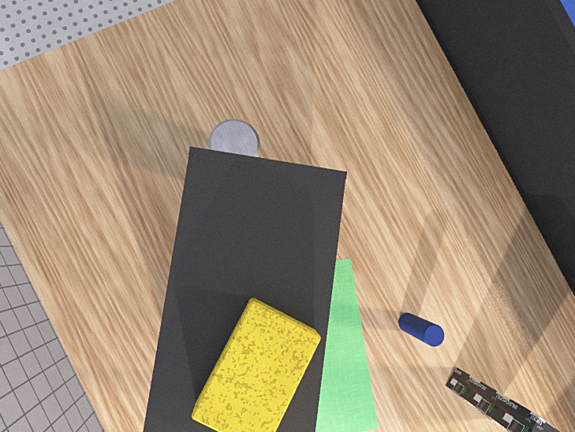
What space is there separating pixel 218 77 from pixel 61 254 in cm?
36.3

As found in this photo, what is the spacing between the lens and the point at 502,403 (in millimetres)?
473

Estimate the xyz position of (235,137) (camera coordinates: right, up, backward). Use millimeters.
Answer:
(-66, 100, -447)

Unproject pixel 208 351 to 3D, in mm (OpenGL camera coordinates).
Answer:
(-75, -127, -336)

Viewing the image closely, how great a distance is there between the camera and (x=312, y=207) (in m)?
0.358

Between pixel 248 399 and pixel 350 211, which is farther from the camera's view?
pixel 350 211

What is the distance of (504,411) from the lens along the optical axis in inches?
18.22

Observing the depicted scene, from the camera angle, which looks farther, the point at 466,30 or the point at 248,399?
the point at 466,30

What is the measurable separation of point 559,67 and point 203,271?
532 millimetres

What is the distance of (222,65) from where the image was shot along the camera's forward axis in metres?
0.576

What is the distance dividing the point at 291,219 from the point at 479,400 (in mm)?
399

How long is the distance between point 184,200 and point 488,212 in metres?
0.520

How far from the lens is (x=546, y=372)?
0.604m

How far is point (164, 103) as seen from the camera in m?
0.560

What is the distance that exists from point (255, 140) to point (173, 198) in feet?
0.606

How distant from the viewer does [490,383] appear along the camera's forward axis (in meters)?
0.591

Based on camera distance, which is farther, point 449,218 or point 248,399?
point 449,218

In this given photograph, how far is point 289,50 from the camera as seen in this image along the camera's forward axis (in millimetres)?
592

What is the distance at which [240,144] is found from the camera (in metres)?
0.447

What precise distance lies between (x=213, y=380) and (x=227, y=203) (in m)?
0.159

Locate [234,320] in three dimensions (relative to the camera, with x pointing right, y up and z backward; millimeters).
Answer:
(-51, -99, -341)
